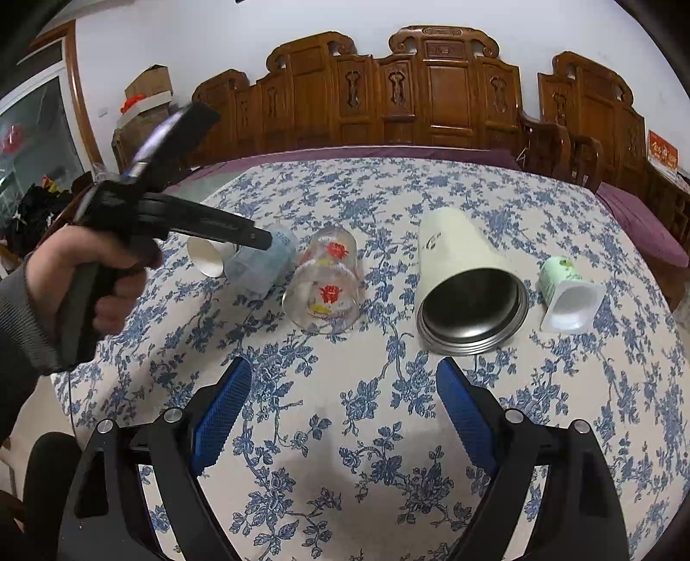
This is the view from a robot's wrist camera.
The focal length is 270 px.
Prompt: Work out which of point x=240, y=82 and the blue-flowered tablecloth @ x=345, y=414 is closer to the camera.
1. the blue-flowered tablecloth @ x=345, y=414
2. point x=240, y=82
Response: 1

